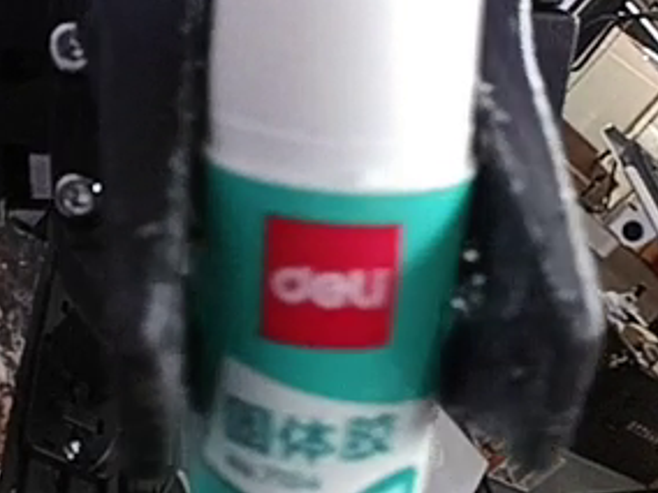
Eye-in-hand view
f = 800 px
Measured in 3D, the distance from pixel (480,322) to pixel (538,123) is 1.7 cm.
In camera coordinates, pixel (376,408) has a depth of 6.2 cm.
From pixel (130,112) to pixel (459,438) it is 91.7 cm.
The distance between the lens and pixel (459,438) is 92.8 cm.
In this image, the depth of pixel (130,112) is roughly 6.0 cm.
From the camera's viewpoint, the closer of pixel (480,322) and pixel (629,352) is pixel (480,322).
